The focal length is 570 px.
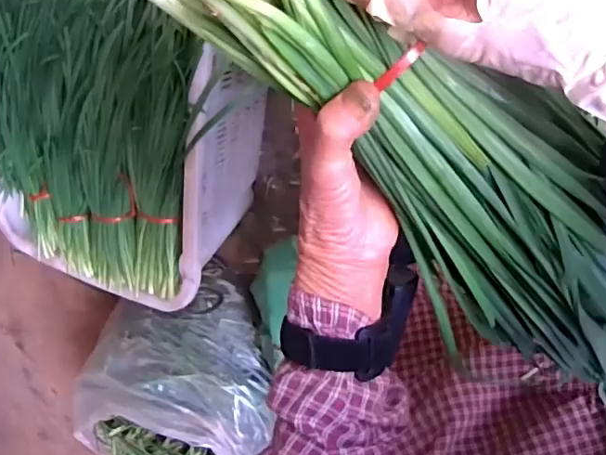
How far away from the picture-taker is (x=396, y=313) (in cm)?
36.7

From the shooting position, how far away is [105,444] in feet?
4.54

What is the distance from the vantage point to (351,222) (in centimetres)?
30.8

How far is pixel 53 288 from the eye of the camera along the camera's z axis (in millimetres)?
1644

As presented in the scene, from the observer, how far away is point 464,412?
52.0cm

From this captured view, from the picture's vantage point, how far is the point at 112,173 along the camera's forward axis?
0.85 metres

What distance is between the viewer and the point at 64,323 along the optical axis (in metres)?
1.69

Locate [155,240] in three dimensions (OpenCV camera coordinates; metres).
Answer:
(-0.242, 0.024, 0.915)

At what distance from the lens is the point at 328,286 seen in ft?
1.05

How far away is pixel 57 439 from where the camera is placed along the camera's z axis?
2010 millimetres

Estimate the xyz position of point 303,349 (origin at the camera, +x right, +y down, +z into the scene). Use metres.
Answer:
(-0.001, 0.070, 0.322)
